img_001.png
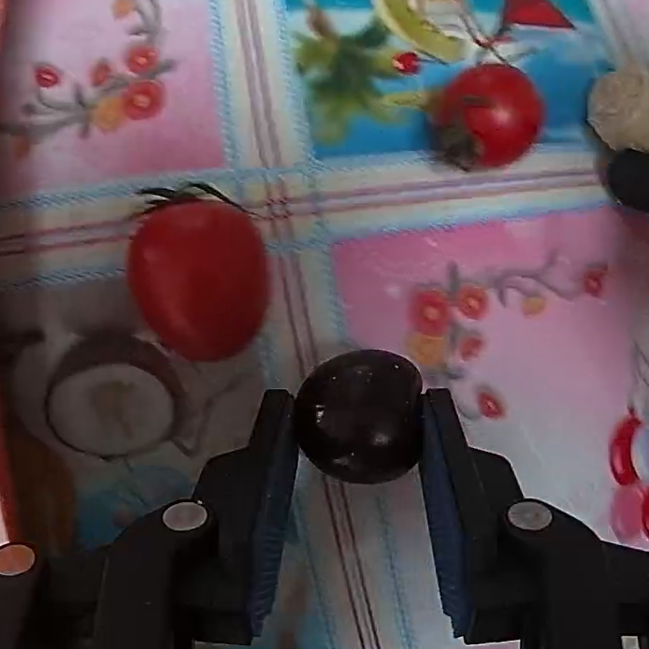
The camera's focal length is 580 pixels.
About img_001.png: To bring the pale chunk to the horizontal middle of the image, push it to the left.
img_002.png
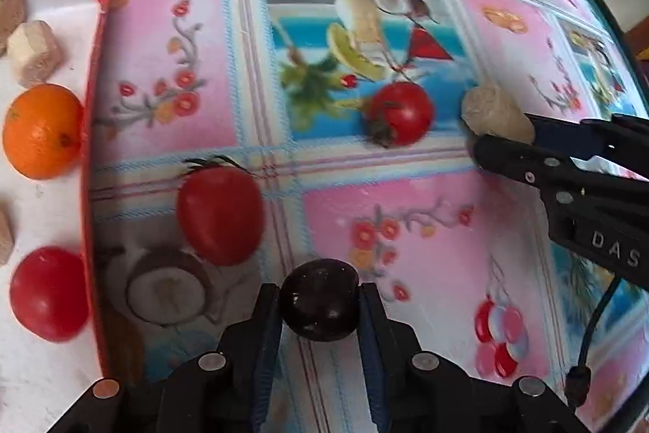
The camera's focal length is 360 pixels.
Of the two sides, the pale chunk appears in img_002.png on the right.
